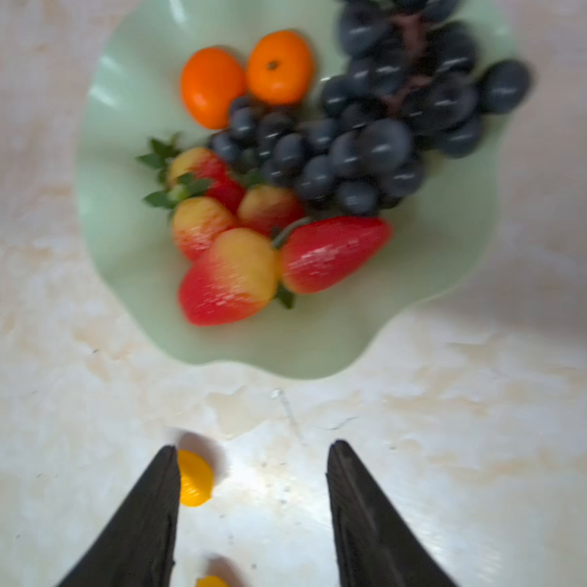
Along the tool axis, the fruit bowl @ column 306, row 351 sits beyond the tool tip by 6.3 cm.
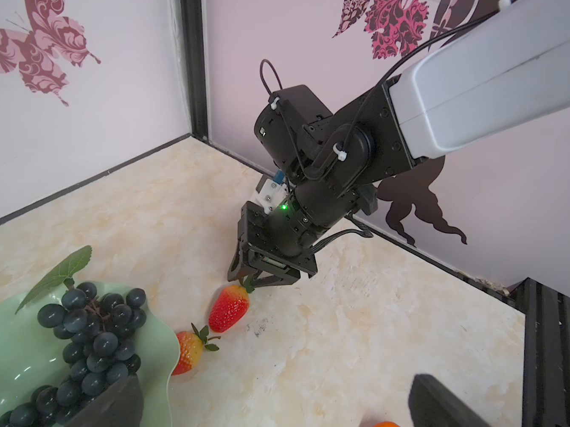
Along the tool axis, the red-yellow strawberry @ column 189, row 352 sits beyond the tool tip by 15.6 cm.
